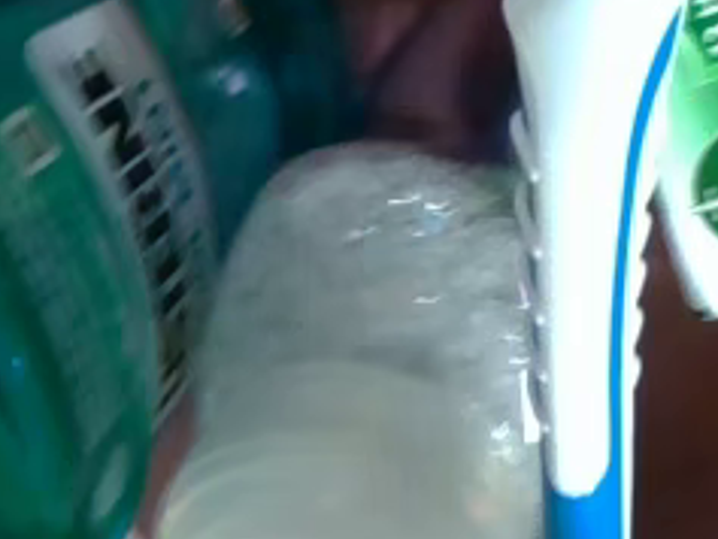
<question>From the camera, how far is the spot at [7, 319]?</question>
<answer>4.4 inches.</answer>
<question>is the spot at [192, 149] more distant from the lens than the spot at [1, 407]</question>
<answer>Yes.</answer>
<question>Taking depth into account, what's the distance between the spot at [7, 319] and the spot at [46, 422]?</question>
<answer>0.5 inches.</answer>
<question>Say the depth of the spot at [410, 101].</question>
<answer>8.0 inches.</answer>
<question>Which object has the greater depth, the spot at [689, 22] or the spot at [128, 264]?</question>
<answer>The spot at [689, 22].</answer>
<question>Estimate the real-world distance between the spot at [689, 22] and the spot at [128, 264].</question>
<answer>4.0 inches.</answer>
